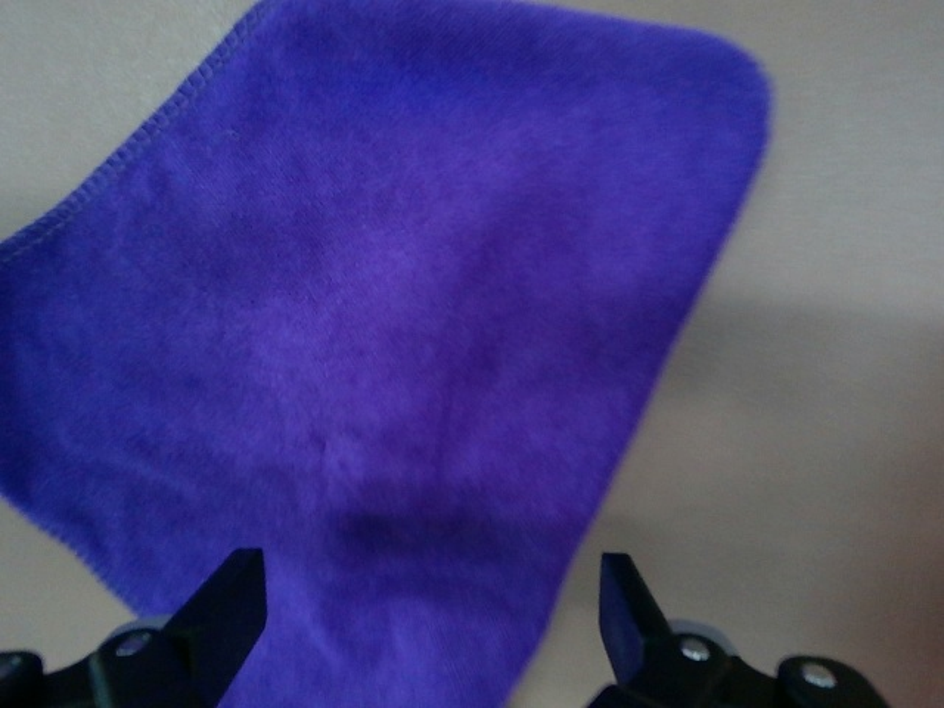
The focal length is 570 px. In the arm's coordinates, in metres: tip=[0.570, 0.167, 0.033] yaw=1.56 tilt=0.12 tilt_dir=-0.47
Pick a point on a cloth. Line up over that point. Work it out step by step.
Cloth: at (348, 325)
Going straight down, the gripper lands at: (447, 515)
Gap right in the picture ~ -0.029 m
Gap up in the picture ~ 0.065 m
Picture right, in the arm's axes = (cos(yaw), sin(yaw)) = (cos(1.56), sin(1.56)) = (0.011, 1.000)
Picture up, in the arm's axes = (-sin(yaw), cos(yaw)) = (-1.000, 0.011)
Move = gap right * picture right + gap up * picture up = -0.029 * (0.011, 1.000) + 0.065 * (-1.000, 0.011) = (-0.065, -0.028) m
Goal = tip + move = (0.570, 0.167) + (-0.065, -0.028) = (0.505, 0.139) m
Distance to move = sqrt((-0.065)**2 + (-0.028)**2) = 0.071 m
Lined up to begin with (within 0.02 m)? 0.071 >= 0.02, so no
